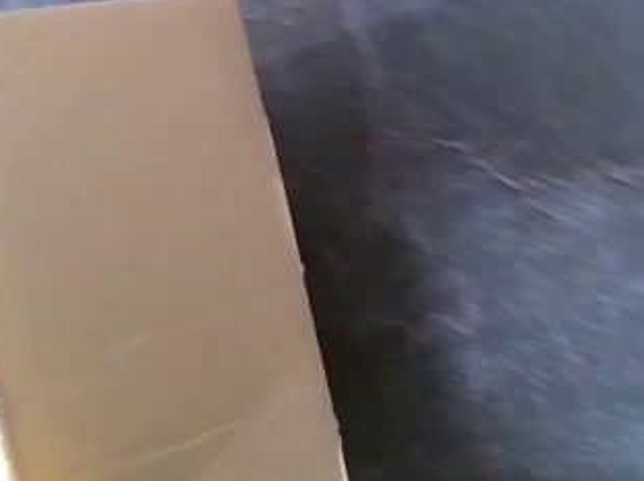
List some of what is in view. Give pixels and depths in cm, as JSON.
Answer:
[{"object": "paper box", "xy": [138, 325], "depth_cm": 10.4}]

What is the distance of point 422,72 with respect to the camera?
0.385 feet

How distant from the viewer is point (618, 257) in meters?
0.096

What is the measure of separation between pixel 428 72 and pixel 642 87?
3.6cm

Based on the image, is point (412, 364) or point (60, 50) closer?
point (60, 50)

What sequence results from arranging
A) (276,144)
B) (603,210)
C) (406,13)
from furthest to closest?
(276,144) → (406,13) → (603,210)

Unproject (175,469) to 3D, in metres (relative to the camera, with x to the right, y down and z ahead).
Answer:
(-0.018, 0.029, 0.105)

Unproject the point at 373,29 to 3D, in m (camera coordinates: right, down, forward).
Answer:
(0.008, -0.033, 0.124)

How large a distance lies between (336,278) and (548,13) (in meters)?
0.067

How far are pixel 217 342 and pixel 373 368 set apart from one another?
45mm

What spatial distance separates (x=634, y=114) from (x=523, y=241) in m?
0.025

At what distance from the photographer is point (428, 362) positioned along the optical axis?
131mm

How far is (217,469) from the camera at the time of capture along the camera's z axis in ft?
0.350

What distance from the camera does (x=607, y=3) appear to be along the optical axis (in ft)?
0.294

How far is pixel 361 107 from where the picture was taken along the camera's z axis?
131mm

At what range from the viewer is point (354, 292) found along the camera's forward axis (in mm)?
144

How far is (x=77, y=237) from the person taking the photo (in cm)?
10.1

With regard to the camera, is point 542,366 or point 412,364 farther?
point 412,364
